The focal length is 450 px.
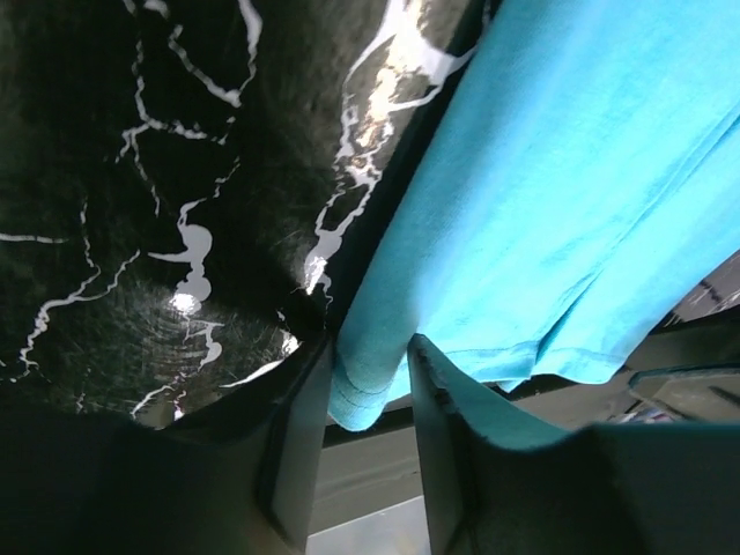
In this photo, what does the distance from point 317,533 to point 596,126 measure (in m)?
0.300

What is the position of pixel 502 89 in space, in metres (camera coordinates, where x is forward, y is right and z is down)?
(0.095, 0.028, -0.041)

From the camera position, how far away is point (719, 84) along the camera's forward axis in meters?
0.134

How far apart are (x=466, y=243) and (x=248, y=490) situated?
0.089 metres

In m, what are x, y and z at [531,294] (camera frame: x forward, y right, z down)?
(0.177, 0.063, 0.005)

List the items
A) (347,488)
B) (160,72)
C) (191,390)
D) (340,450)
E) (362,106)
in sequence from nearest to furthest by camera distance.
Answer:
(160,72) → (362,106) → (191,390) → (340,450) → (347,488)

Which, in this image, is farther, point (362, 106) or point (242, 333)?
point (242, 333)

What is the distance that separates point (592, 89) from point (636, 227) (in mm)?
83

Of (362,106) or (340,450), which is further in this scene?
(340,450)

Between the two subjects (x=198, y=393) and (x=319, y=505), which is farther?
(x=319, y=505)

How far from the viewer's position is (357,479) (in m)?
0.262

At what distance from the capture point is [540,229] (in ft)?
0.486

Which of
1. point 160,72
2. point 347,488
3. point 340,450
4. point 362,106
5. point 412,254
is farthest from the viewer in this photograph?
point 347,488

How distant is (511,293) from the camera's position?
17.0cm

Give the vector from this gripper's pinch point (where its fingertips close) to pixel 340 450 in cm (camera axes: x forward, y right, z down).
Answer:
(7.2, -1.3, 6.4)

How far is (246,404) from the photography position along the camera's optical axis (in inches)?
3.27

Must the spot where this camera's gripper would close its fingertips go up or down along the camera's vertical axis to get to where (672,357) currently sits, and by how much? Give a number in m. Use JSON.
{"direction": "down", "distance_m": 0.028}

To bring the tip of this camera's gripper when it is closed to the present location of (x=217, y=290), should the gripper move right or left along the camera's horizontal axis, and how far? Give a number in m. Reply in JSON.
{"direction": "left", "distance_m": 0.038}

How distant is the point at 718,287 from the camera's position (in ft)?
0.990

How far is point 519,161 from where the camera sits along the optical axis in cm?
11.7

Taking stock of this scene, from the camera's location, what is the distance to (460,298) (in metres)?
0.155

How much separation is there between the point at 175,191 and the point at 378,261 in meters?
0.054

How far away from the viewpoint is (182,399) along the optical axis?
143mm

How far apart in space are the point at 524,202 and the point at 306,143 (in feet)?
0.232

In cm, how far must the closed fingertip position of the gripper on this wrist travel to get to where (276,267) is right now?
4.4

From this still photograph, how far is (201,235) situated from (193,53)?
40mm

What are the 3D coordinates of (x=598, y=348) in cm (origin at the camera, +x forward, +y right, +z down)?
(24.3, 12.3, 3.6)
